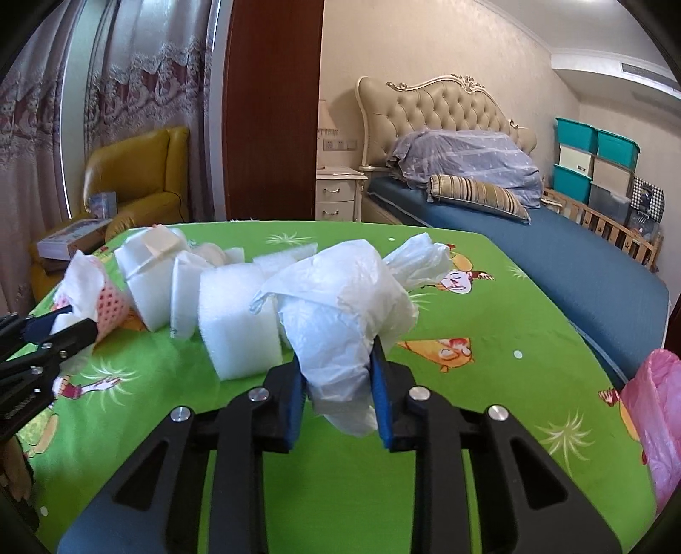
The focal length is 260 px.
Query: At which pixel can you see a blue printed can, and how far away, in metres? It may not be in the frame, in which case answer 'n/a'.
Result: n/a
